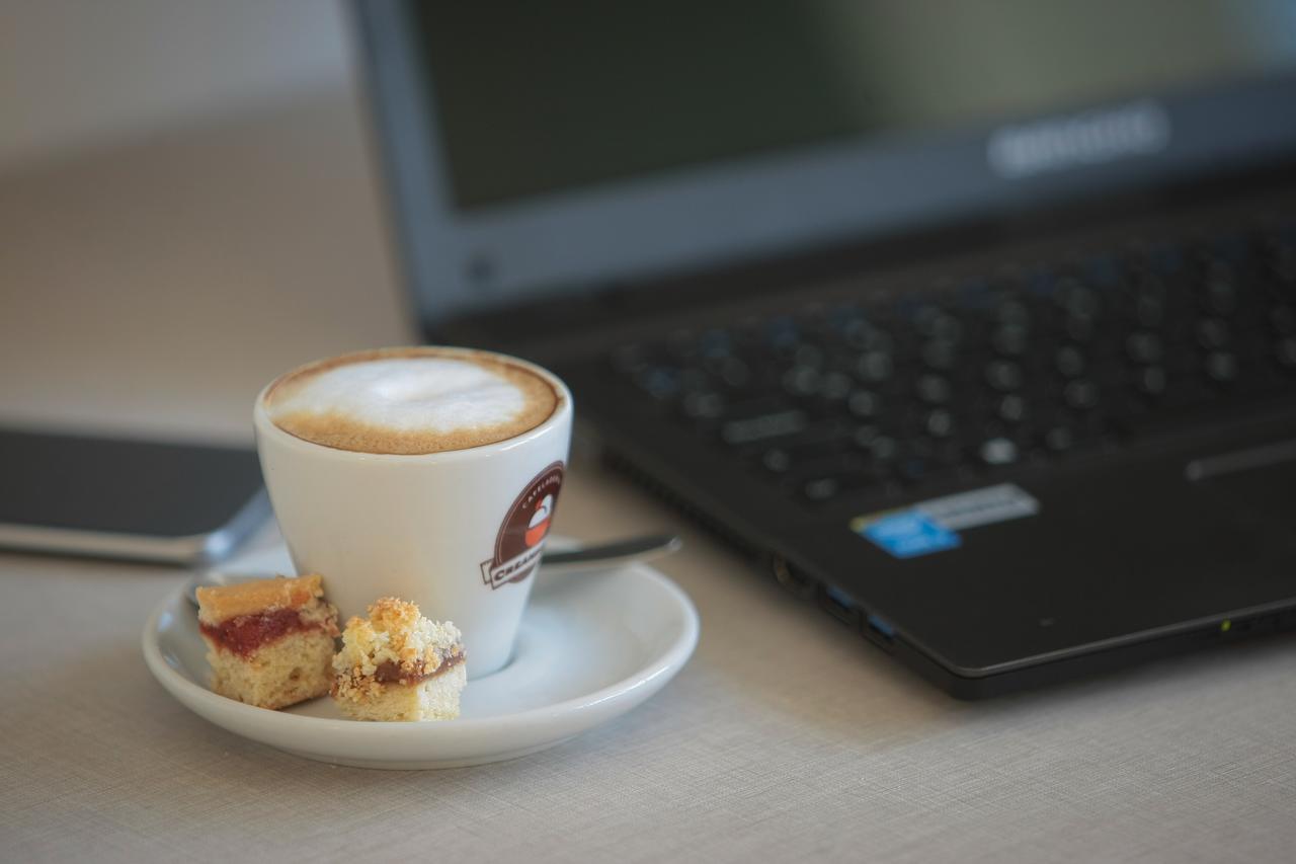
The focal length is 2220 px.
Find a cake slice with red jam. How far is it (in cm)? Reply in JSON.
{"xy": [268, 640], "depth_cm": 56.3}
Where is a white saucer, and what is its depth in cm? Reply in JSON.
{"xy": [502, 708], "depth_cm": 58.3}
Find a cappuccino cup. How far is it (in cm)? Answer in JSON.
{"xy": [420, 483], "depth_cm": 55.7}
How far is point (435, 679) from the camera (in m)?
0.56
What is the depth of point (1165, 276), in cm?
85.2
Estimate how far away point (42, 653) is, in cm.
63.1
